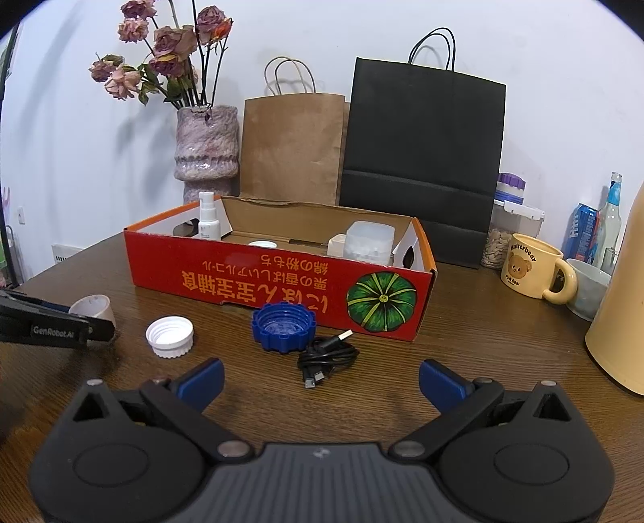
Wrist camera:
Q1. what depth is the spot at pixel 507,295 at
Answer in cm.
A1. 38.2 centimeters

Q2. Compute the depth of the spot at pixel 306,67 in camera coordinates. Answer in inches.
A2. 18.2 inches

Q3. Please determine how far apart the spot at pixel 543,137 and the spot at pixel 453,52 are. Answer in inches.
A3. 9.9 inches

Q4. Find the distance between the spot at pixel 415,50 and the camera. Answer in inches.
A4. 16.1 inches

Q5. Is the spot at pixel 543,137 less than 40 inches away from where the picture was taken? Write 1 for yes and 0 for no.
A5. 1

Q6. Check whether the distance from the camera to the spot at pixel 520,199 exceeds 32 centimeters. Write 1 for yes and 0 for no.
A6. 1

